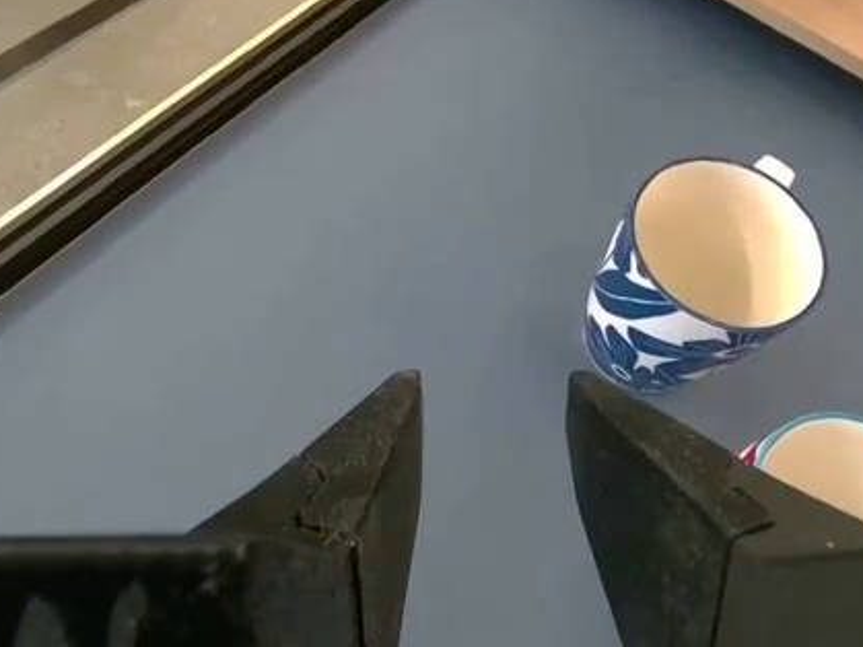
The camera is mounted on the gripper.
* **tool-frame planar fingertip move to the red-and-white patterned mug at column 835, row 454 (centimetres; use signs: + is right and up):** [14.4, -9.5]
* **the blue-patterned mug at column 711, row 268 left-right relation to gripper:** right
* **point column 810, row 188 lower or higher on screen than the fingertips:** higher
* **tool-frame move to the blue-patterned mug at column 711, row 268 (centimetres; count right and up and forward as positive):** [11.8, -4.5, 19.9]
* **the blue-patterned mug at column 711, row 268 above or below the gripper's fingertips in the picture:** above
